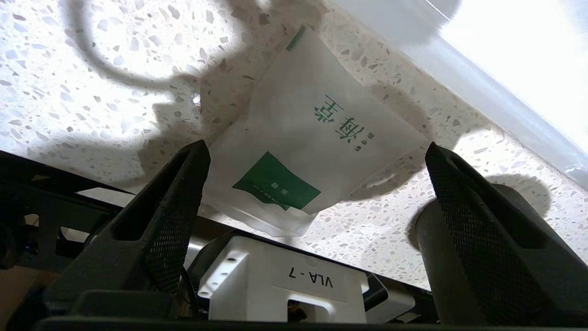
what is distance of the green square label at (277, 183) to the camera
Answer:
About 0.131 meters.
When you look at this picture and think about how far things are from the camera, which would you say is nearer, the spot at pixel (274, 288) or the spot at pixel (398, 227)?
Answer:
The spot at pixel (398, 227).
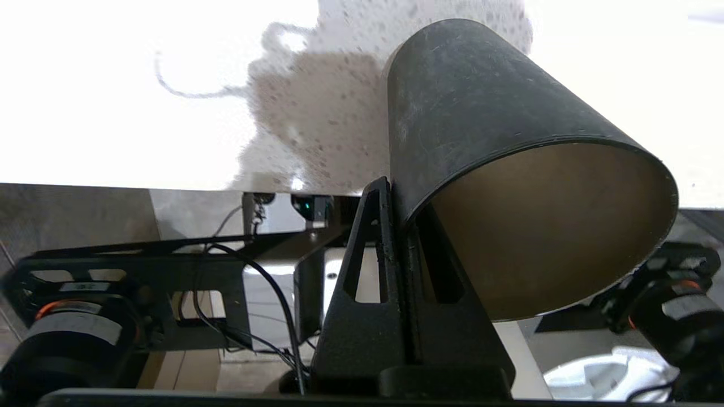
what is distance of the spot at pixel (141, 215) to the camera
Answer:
About 1.212 meters.
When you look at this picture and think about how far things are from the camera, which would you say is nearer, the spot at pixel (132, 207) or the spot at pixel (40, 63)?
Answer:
The spot at pixel (40, 63).
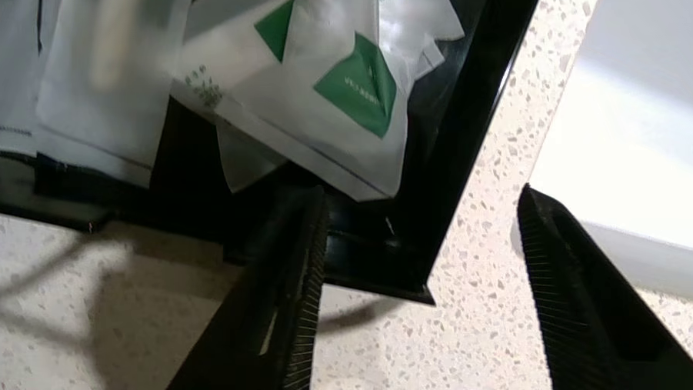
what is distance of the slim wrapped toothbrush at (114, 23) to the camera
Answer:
About 0.184 meters.
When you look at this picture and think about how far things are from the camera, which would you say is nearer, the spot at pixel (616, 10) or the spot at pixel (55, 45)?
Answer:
The spot at pixel (55, 45).
